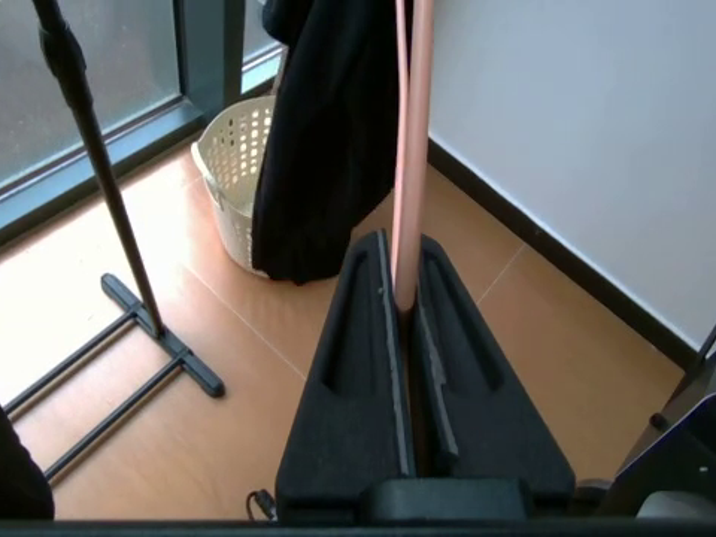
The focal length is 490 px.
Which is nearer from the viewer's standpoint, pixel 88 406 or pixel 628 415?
pixel 88 406

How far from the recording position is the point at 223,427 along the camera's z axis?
1.085 meters

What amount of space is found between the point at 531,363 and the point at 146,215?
1.117 m

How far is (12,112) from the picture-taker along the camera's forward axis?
3.528 feet

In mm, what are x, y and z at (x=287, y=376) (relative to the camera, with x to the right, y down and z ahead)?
(-170, 261, 1175)

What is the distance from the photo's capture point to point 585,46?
1.097m

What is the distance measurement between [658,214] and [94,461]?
1.417 meters

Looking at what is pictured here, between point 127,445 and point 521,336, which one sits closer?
point 127,445

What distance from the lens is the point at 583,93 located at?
3.807 feet

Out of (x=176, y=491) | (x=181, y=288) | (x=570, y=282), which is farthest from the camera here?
(x=570, y=282)

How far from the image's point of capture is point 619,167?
47.57 inches

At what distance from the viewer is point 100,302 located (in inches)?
45.30

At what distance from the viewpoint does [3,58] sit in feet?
3.205

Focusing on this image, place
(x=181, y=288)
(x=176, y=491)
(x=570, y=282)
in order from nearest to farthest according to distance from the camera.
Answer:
(x=176, y=491), (x=181, y=288), (x=570, y=282)

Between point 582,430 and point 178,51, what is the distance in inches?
57.73

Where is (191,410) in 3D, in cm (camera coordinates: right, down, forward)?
(-37.1, 31.9, 108.7)

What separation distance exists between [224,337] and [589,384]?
989 mm

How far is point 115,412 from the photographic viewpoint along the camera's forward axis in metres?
1.035

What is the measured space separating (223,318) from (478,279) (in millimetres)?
733

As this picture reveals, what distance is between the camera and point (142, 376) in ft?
3.589

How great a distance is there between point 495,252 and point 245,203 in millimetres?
765

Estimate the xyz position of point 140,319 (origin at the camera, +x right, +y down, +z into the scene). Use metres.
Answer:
(-0.504, 0.120, 1.131)
